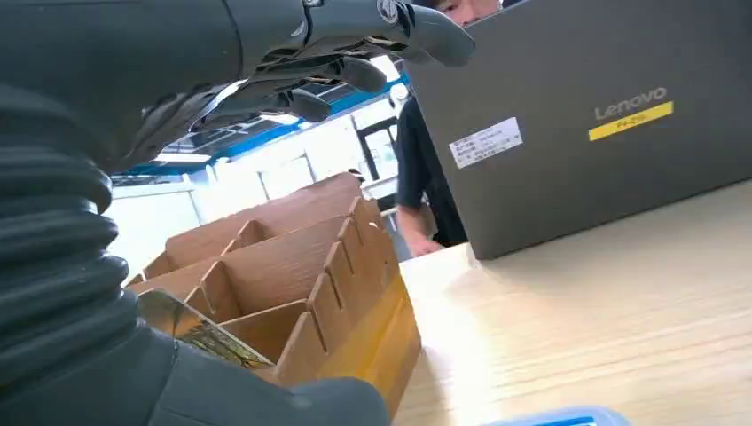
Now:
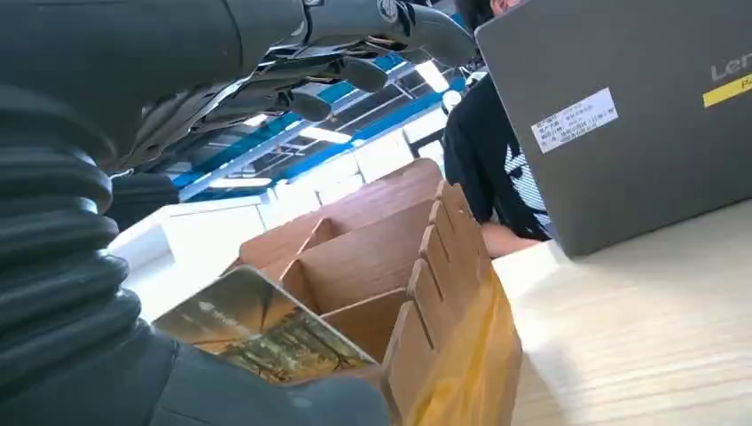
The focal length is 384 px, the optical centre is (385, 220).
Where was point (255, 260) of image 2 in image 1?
[181, 256]
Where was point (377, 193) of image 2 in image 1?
[301, 201]
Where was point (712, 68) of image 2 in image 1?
[596, 110]
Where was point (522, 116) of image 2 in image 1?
[444, 135]
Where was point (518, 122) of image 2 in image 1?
[438, 141]
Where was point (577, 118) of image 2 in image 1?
[489, 141]
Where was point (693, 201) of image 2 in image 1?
[580, 217]
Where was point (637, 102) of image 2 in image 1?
[538, 131]
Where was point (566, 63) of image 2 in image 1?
[480, 92]
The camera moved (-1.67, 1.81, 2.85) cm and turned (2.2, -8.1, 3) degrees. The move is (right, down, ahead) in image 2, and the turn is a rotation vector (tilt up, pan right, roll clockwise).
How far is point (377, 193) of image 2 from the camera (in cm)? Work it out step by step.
In image 1: (301, 201)
Lens distortion: small
Without the rotation = (301, 201) rotated by (-2.2, 8.1, -3) degrees = (356, 219)
Disparity in y = 219 - 193 = 26 px
Pixels from centre = 219 - 220 = -1 px
Depth = (focal length * move down - pixels from centre * move ahead) / disparity = (384 * 1.81 - (-1) * 2.85) / 26 = (695.04 - (-2.85)) / 26 = 697.89 / 26 = 26.8 cm
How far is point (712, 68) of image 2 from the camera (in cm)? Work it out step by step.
In image 1: (596, 110)
Lens distortion: small
Without the rotation = (596, 110) rotated by (-2.2, 8.1, -3) degrees = (664, 103)
Disparity in x = 664 - 712 = -48 px
Pixels from centre = 664 - 385 = 279 px
Depth = (focal length * move right - pixels from centre * move ahead) / disparity = (384 * (-1.67) - 279 * 2.85) / (-48) = (-641.28 - 795.15) / (-48) = -1436.43 / (-48) = 29.9 cm
